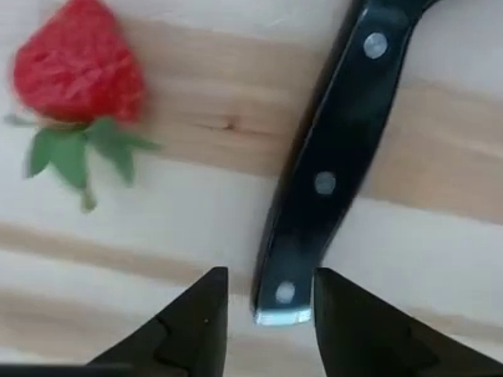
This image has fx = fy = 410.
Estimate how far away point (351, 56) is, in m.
0.10
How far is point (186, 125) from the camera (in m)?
0.12
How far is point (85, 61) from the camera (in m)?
0.10
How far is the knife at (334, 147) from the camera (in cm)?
11.4
